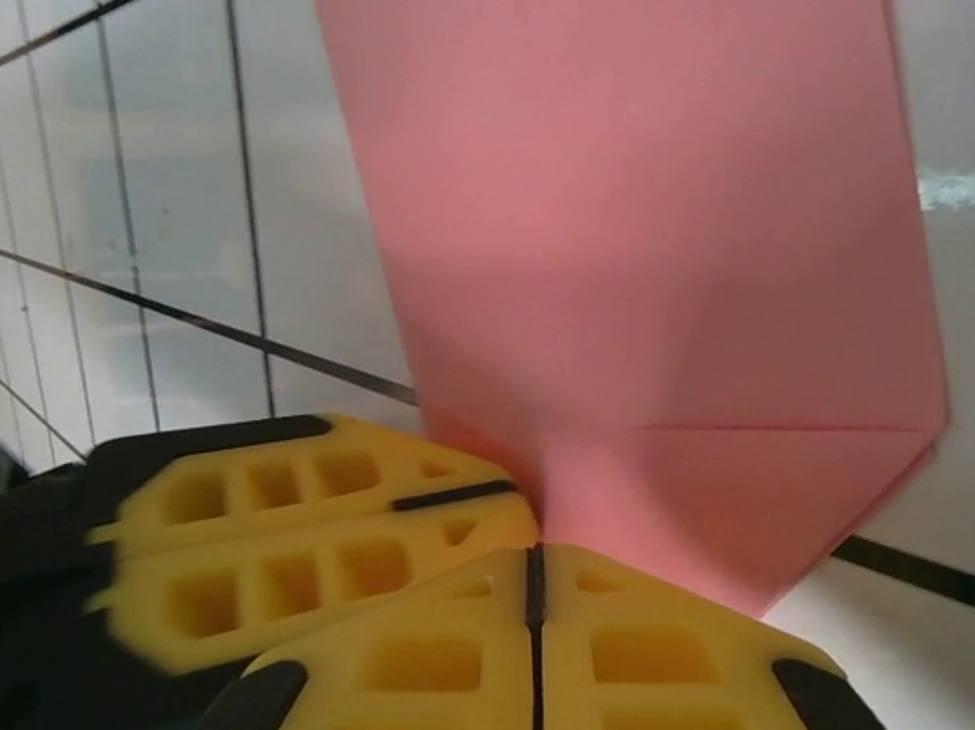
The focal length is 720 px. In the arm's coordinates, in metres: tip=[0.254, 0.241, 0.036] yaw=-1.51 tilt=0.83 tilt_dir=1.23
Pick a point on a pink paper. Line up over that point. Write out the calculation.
Pink paper: at (620, 98)
Where the gripper would land: (655, 520)
Error right in the picture ≈ -0.005 m
Error up in the picture ≈ 0.063 m
Picture right, in the arm's axes = (cos(yaw), sin(yaw)) = (cos(-1.51), sin(-1.51)) = (0.061, -0.998)
Picture up, in the arm's axes = (-sin(yaw), cos(yaw)) = (0.998, 0.061)
Move = error right × picture right + error up × picture up = -0.005 × (0.061, -0.998) + 0.063 × (0.998, 0.061) = (0.063, 0.009) m
Target = tip + move = (0.254, 0.241) + (0.063, 0.009) = (0.317, 0.250) m
Distance to move = √(0.063² + 0.009²) = 0.064 m
Lined up to begin with (within 0.02 m)? 0.064 ≥ 0.02, so no
